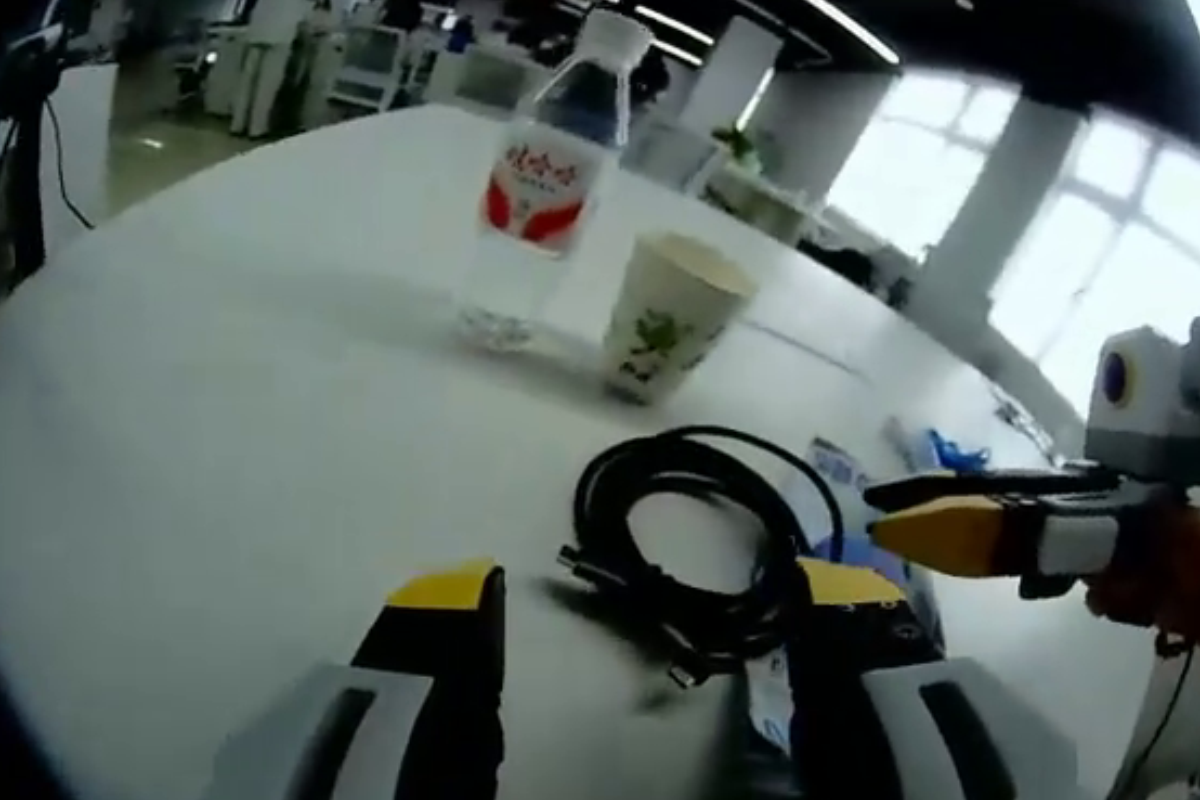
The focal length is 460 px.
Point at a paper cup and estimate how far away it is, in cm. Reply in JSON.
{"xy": [681, 298], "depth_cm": 21.5}
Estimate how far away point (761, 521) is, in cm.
21.6
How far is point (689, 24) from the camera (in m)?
4.53
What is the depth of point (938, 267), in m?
1.30
